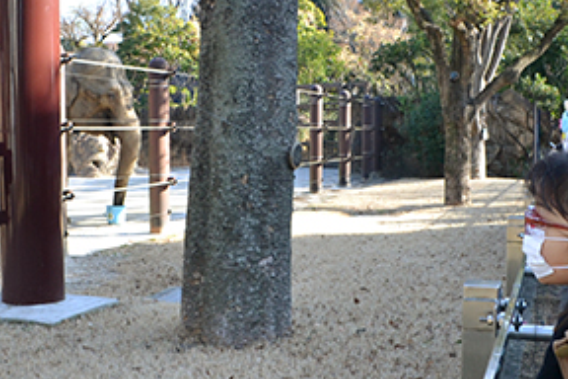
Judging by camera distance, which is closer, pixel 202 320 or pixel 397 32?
pixel 202 320

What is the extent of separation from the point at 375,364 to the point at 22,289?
2.57m

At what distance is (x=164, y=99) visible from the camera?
9713mm

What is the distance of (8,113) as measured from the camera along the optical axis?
5.60m

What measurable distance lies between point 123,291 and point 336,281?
163cm

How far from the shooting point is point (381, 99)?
846 inches

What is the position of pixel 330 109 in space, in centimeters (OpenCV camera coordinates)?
(121, -212, 2257)

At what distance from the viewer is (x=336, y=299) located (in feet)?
19.3

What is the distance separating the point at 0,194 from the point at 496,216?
706 centimetres

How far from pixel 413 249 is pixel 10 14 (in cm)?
447

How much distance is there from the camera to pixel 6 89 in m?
5.60

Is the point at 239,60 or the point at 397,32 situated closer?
the point at 239,60

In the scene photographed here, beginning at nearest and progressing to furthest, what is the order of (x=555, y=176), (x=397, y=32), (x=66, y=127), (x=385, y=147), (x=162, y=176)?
(x=555, y=176) < (x=66, y=127) < (x=162, y=176) < (x=385, y=147) < (x=397, y=32)

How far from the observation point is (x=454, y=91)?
41.9 feet

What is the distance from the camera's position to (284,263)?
4777 mm

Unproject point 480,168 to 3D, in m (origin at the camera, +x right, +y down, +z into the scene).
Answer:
(3.89, -0.42, 17.24)

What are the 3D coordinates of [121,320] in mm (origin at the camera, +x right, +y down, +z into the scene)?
(-1031, 829, 5368)

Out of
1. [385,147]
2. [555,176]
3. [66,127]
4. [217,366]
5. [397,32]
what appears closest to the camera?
[555,176]

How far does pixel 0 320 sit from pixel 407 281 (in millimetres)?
3004

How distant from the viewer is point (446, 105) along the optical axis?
12.8 meters

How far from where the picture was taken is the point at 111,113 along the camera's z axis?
10716mm

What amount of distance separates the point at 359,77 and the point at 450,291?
19.0m

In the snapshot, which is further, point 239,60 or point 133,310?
point 133,310
